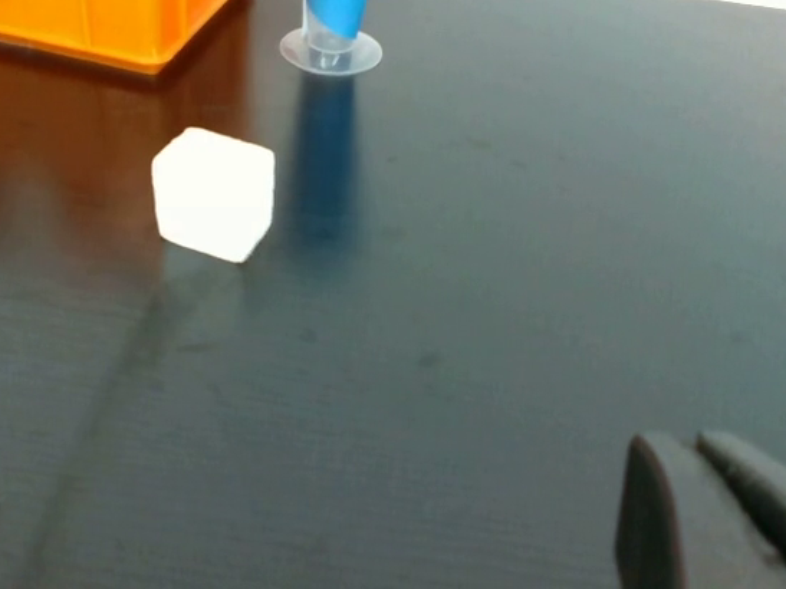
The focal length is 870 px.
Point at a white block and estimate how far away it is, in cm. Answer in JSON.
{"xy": [214, 180], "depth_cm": 31.7}
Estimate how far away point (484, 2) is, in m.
0.54
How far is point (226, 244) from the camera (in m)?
0.33
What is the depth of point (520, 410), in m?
0.29
